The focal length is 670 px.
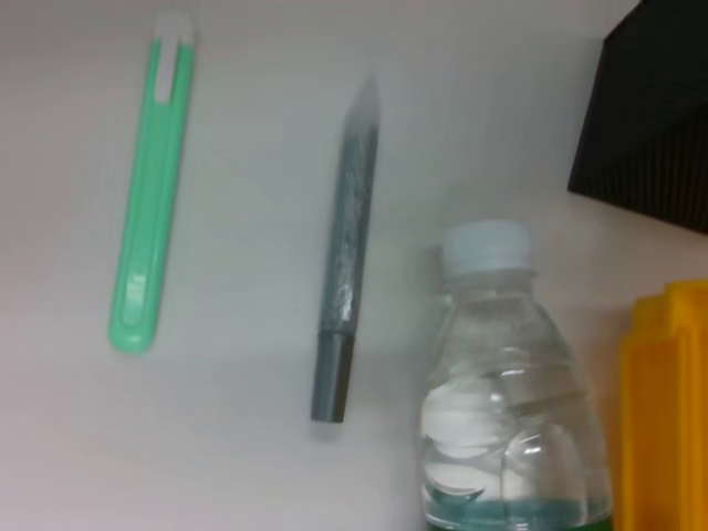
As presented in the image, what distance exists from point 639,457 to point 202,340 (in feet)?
0.502

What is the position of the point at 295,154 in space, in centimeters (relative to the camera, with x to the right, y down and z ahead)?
(-2.6, -4.4, 26.3)

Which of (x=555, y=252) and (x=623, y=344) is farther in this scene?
(x=555, y=252)

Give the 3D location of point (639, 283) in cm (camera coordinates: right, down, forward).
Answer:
(11.2, 0.7, 27.1)

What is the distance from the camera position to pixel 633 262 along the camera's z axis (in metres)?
0.273

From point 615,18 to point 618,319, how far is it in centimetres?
12.8

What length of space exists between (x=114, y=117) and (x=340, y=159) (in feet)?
0.286

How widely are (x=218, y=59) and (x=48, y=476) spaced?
16.6 centimetres

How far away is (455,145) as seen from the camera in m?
0.272

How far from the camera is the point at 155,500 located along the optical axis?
0.237 m

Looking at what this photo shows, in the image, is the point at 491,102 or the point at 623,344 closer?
the point at 623,344

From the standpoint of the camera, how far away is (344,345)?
0.245 meters

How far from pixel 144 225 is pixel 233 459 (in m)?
0.092

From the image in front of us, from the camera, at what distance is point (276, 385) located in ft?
0.814

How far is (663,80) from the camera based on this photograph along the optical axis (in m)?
0.216

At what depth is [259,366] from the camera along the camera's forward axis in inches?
9.78

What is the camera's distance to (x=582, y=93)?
282mm

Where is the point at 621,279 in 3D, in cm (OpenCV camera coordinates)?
(10.4, 0.5, 27.1)

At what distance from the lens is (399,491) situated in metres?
0.247
